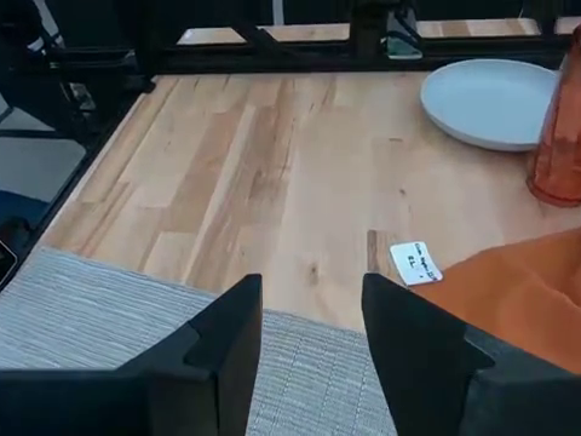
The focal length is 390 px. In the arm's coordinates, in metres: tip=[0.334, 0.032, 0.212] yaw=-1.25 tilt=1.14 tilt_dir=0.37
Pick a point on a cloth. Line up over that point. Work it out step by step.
Cloth: at (558, 291)
Spot straight below the gripper: below the image
Gap right in the image ≈ 0.195 m
Gap up in the image ≈ 0.113 m
Image right, in the arm's axes = (cos(yaw), sin(yaw)) = (cos(-1.25), sin(-1.25)) = (0.315, -0.949)
Image up, in the arm's axes = (-sin(yaw), cos(yaw)) = (0.949, 0.315)
Move = gap right × image right + gap up × image up = 0.195 × (0.315, -0.949) + 0.113 × (0.949, 0.315) = (0.169, -0.149) m
New position = tip + move = (0.334, 0.032) + (0.169, -0.149) = (0.503, -0.117) m
Distance to move = √(0.169² + (-0.149)²) = 0.225 m
Already lined up (within 0.02 m)? 0.225 ≥ 0.02, so no
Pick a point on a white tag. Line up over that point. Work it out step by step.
White tag: at (419, 271)
Spot straight below the gripper: below the image
Gap right in the image ≈ 0.102 m
Gap up in the image ≈ 0.158 m
Image right, in the arm's axes = (cos(yaw), sin(yaw)) = (cos(-1.25), sin(-1.25)) = (0.315, -0.949)
Image up, in the arm's axes = (-sin(yaw), cos(yaw)) = (0.949, 0.315)
Move = gap right × image right + gap up × image up = 0.102 × (0.315, -0.949) + 0.158 × (0.949, 0.315) = (0.182, -0.047) m
New position = tip + move = (0.334, 0.032) + (0.182, -0.047) = (0.516, -0.015) m
Distance to move = √(0.182² + (-0.047)²) = 0.188 m
Already lined up (within 0.02 m)? 0.188 ≥ 0.02, so no
